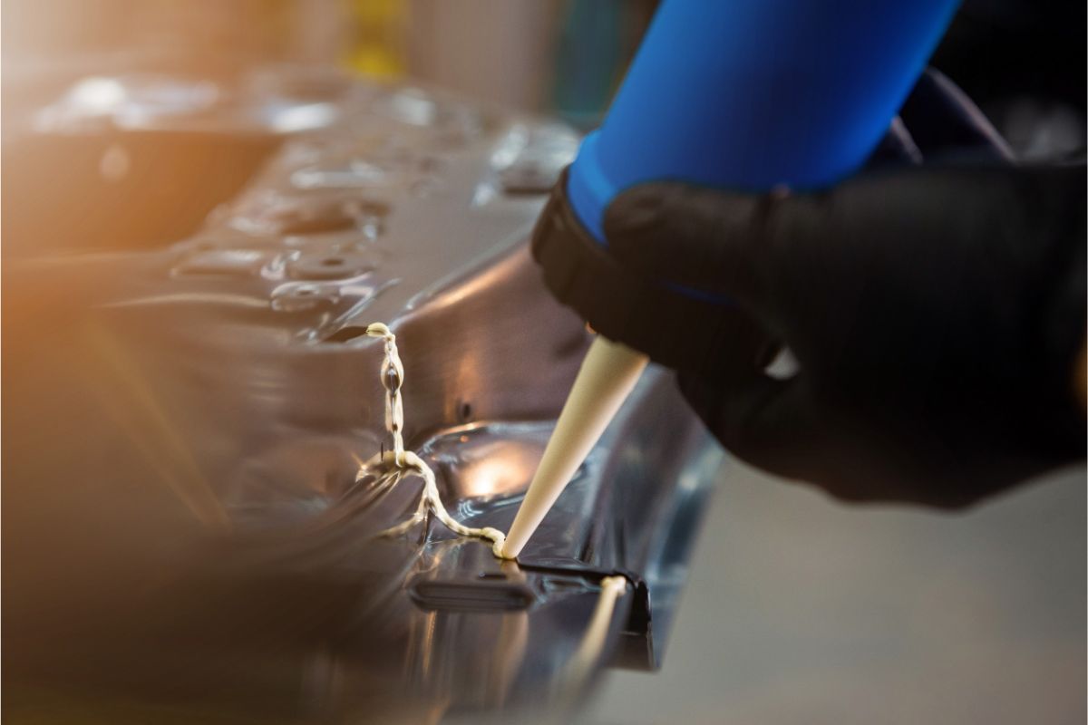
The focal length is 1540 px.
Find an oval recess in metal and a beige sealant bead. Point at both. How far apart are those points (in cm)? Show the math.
Oval recess in metal: at (471, 594), depth ≈ 30.8 cm
Beige sealant bead: at (408, 459), depth ≈ 32.9 cm
Gap in the image plane ≈ 3.0 cm
Depth gap = 32.9 − 30.8 = 2.1 cm
Straight-line distance = √(gap in the image plane² + depth gap²) = √(3.0² + 2.1²) = 3.7 cm
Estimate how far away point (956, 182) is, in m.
0.28
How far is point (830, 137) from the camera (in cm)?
27.3
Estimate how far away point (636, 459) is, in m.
0.35
